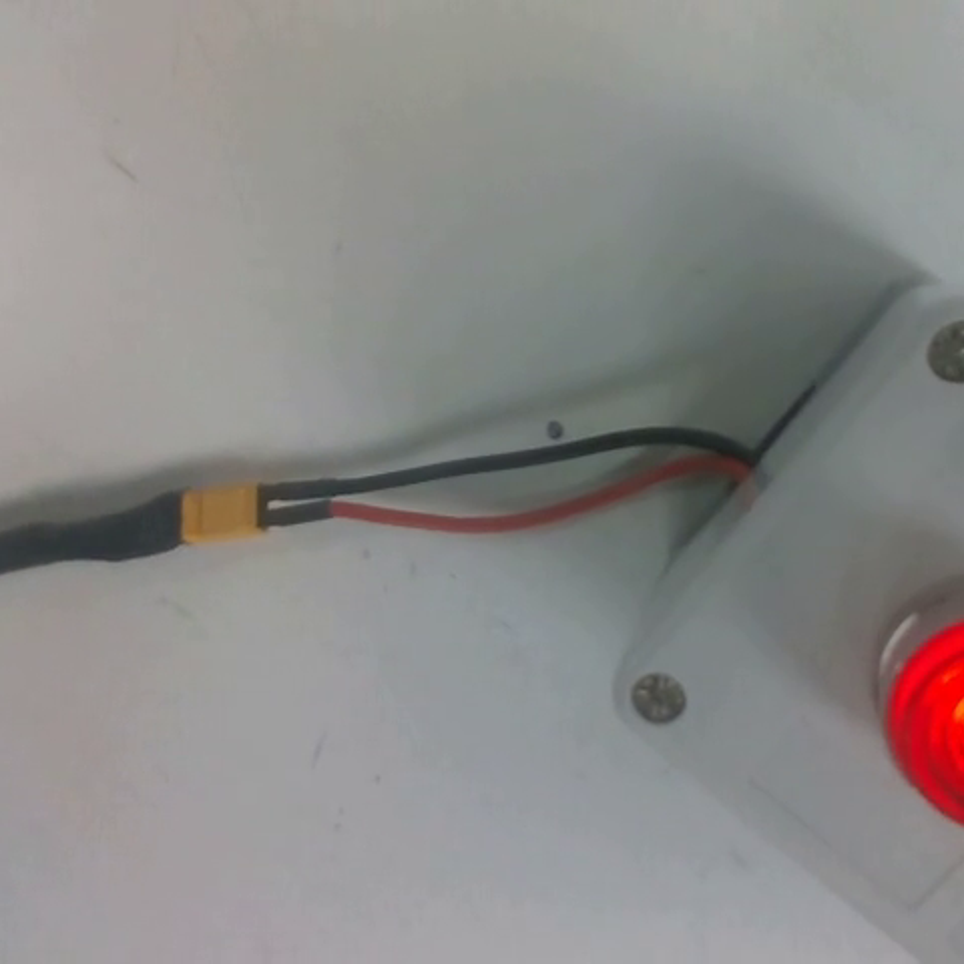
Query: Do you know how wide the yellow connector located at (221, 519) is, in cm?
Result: About 1.5 cm, judging by the image.
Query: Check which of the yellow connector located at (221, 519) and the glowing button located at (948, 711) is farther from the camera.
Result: The more distant is the yellow connector.
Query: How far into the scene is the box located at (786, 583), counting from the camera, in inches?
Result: Maybe 6.2 in.
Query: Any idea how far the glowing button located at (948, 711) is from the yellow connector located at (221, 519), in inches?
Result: About 6.0 in.
